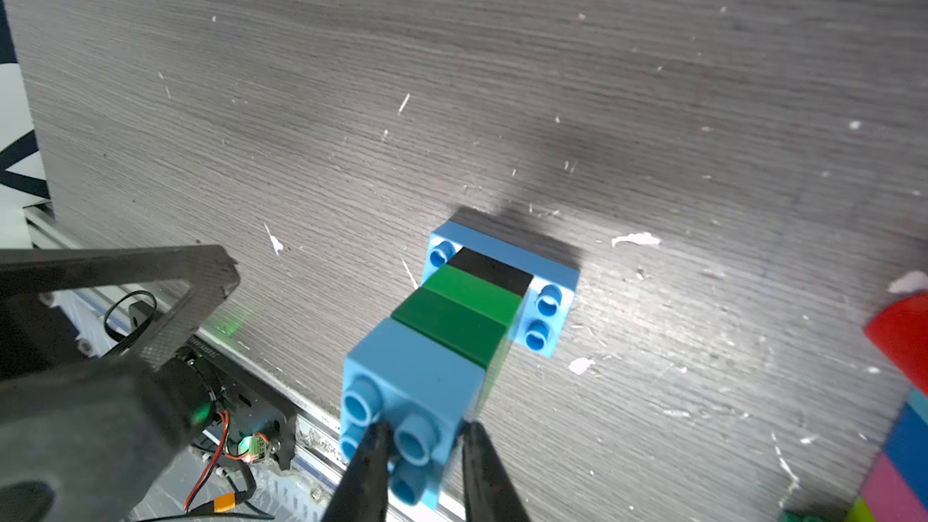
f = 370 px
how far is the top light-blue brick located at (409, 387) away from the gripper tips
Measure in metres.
0.016 m.
